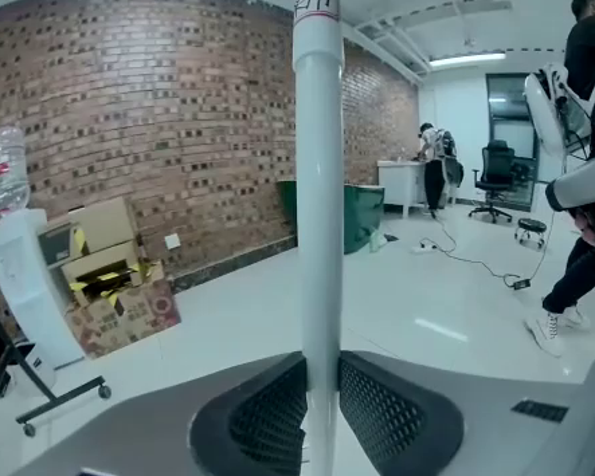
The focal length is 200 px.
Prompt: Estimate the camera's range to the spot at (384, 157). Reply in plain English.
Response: The z-distance from the camera to the spot at (384, 157) is 2.768 m.

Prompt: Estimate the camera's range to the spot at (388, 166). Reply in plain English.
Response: The z-distance from the camera to the spot at (388, 166) is 2.578 m.

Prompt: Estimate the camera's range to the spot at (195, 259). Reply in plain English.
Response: The z-distance from the camera to the spot at (195, 259) is 1.457 m.

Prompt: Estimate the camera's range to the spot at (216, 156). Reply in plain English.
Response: The z-distance from the camera to the spot at (216, 156) is 1.423 m.

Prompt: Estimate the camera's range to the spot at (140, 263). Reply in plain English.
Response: The z-distance from the camera to the spot at (140, 263) is 0.969 m.

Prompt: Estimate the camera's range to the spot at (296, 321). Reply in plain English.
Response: The z-distance from the camera to the spot at (296, 321) is 1.012 m.

